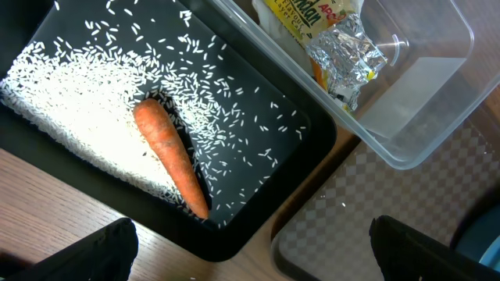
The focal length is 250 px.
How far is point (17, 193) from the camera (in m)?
0.25
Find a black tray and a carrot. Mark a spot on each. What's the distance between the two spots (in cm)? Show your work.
Black tray: at (214, 243), depth ≈ 27.7 cm
Carrot: at (155, 125), depth ≈ 22.0 cm
Offset in the image plane ≈ 13.3 cm
Depth offset = 27.7 − 22.0 = 5.7 cm
Total distance = √(offset in the image plane² + depth offset²) = √(13.3² + 5.7²) = 14.5 cm
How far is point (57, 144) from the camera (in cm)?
23.4
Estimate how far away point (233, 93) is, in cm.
24.9
